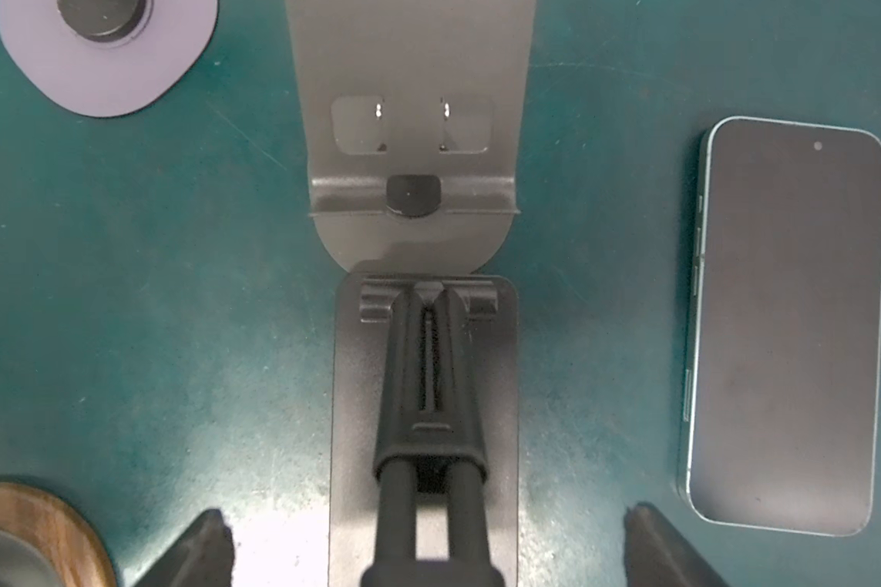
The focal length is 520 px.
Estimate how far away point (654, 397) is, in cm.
20.7
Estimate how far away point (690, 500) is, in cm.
20.1
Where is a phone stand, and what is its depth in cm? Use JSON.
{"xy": [408, 33], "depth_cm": 12.7}
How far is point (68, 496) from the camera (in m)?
0.199
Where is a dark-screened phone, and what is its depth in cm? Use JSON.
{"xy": [785, 323], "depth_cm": 20.6}
